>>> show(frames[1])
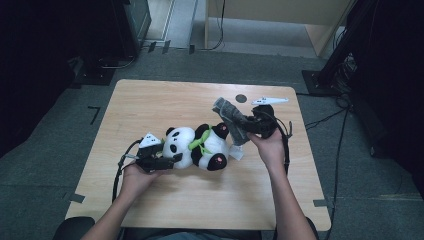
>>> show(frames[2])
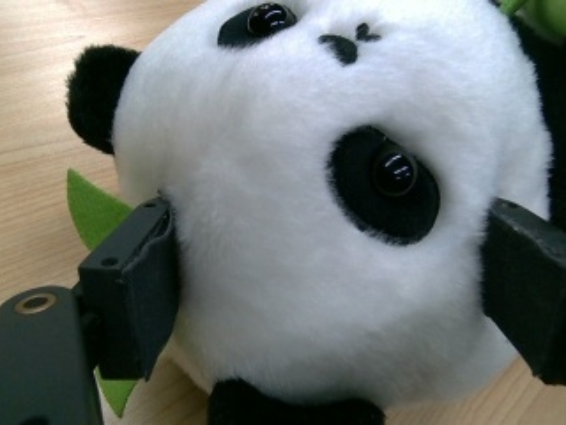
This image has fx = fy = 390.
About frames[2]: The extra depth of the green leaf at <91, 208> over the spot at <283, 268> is 45 millimetres.
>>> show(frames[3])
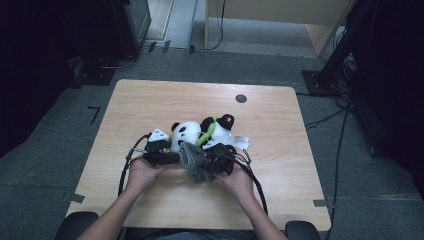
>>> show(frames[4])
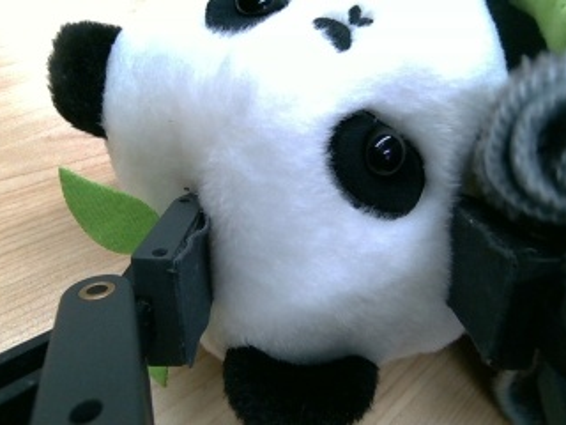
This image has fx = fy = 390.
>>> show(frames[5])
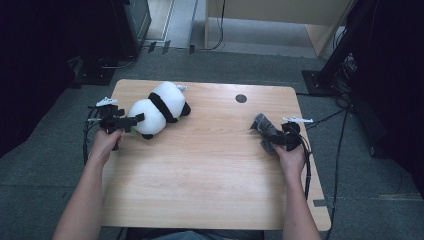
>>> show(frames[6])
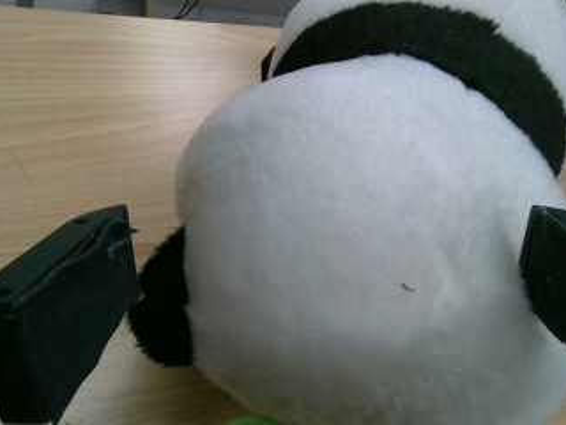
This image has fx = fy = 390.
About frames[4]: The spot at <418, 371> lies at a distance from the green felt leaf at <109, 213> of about 127 millimetres.
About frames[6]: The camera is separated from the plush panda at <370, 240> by 93 millimetres.
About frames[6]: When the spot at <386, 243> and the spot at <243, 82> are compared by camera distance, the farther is the spot at <243, 82>.
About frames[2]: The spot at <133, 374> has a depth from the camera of 69 millimetres.
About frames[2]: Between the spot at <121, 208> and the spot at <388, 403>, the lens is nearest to the spot at <388, 403>.
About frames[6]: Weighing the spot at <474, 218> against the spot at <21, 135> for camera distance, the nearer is the spot at <474, 218>.
